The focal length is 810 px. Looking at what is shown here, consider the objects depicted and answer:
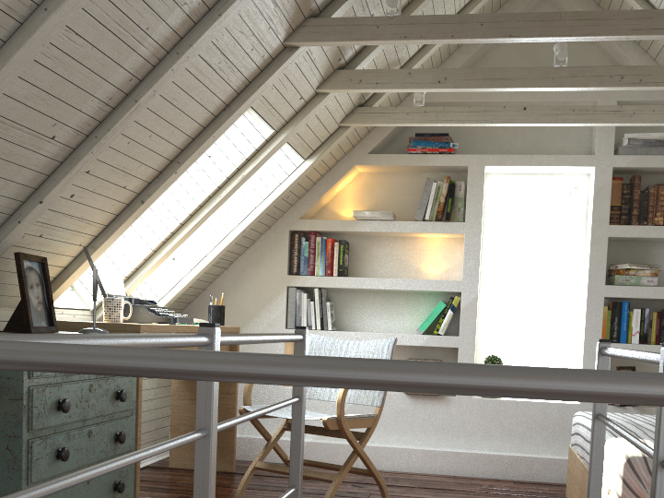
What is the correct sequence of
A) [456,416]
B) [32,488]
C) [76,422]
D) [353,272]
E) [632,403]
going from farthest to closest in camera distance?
[353,272], [456,416], [76,422], [32,488], [632,403]

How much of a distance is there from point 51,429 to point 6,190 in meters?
0.76

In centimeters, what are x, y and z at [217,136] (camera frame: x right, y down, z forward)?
(-45, -43, 331)

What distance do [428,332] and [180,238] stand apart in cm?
174

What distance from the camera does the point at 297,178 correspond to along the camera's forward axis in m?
4.44

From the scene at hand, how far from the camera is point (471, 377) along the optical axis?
561 millimetres

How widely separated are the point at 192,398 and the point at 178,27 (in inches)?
93.1

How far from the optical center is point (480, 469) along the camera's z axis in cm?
449

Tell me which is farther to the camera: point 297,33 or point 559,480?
point 559,480

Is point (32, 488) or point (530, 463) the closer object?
point (32, 488)

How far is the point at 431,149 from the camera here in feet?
15.8

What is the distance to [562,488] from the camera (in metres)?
4.28

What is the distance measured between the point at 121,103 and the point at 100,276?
4.62 ft

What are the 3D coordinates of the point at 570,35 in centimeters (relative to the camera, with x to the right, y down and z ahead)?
(84, -73, 300)

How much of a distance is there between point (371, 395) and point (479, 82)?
145 centimetres

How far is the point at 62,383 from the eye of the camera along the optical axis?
2.51 m

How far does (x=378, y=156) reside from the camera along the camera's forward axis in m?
4.86

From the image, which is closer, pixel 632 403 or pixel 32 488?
pixel 632 403

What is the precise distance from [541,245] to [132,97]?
9.93 feet

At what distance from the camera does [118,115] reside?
2.69m

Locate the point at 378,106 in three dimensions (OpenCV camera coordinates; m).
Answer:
(0.26, -0.76, 4.63)

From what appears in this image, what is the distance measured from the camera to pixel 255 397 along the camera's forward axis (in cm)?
485

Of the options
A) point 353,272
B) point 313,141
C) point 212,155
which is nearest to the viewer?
point 212,155
